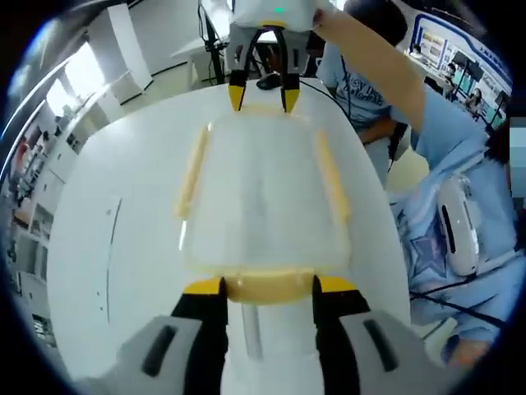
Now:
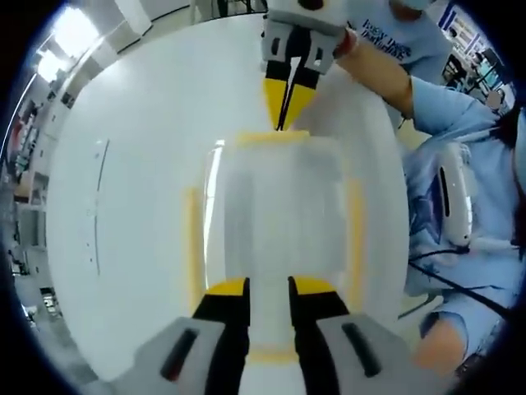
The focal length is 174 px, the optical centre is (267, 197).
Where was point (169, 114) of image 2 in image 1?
[180, 186]
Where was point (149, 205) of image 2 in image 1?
[166, 269]
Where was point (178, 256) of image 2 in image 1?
hidden
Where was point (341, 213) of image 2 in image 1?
[340, 269]
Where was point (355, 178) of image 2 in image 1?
[350, 237]
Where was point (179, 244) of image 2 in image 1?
hidden
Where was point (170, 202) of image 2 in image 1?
[186, 269]
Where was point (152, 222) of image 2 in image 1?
[169, 285]
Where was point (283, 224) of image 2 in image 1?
hidden
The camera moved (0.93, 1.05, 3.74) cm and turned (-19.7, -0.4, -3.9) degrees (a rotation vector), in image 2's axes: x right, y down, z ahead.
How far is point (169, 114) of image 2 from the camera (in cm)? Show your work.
In image 1: (180, 186)
Lens distortion: too large to triangulate
Depth by eye ≈ 24.5 cm
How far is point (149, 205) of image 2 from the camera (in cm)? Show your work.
In image 1: (166, 269)
Lens distortion: too large to triangulate
Depth by eye ≈ 22.0 cm
